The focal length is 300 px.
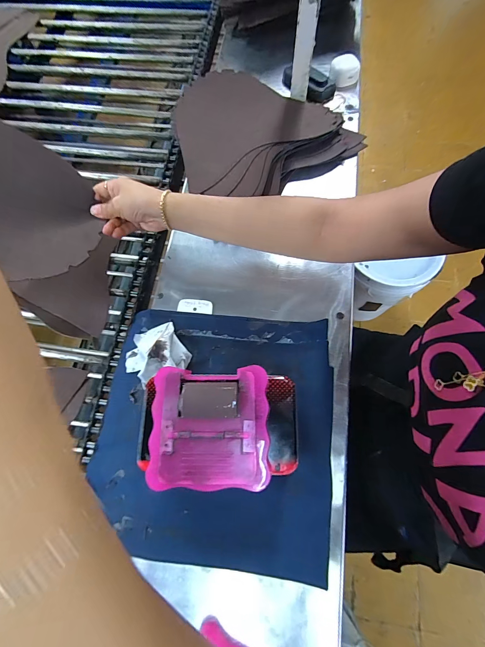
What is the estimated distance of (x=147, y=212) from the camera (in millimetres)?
397

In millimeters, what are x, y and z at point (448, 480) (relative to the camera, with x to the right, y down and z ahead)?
(160, 123, 232)

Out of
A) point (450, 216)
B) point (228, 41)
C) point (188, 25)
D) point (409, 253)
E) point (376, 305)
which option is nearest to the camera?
point (450, 216)

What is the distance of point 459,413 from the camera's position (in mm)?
232

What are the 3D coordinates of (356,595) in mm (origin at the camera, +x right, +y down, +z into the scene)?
(354, 845, 926)

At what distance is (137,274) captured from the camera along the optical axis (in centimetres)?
49.7

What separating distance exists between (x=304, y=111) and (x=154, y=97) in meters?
0.32

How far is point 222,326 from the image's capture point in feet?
1.42

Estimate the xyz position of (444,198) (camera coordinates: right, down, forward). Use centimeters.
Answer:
(16.9, -10.5, 24.9)

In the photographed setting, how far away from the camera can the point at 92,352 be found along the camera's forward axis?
0.45m

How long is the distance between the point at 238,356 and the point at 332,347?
13.4 centimetres

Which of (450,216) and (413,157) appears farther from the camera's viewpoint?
(413,157)

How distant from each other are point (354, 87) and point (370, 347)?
50.5cm

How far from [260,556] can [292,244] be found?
14.79 inches

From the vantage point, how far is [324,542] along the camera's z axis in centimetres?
33.9

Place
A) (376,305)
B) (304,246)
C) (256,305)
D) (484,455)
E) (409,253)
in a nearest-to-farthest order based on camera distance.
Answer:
(484,455) → (409,253) → (304,246) → (256,305) → (376,305)

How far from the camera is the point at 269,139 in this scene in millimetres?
532

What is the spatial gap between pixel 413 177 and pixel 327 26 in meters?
1.01

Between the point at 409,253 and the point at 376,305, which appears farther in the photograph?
the point at 376,305

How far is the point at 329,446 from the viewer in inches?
14.81

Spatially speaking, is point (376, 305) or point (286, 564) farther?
point (376, 305)

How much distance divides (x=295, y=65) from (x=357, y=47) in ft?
1.27

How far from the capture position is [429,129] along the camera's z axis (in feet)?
4.83
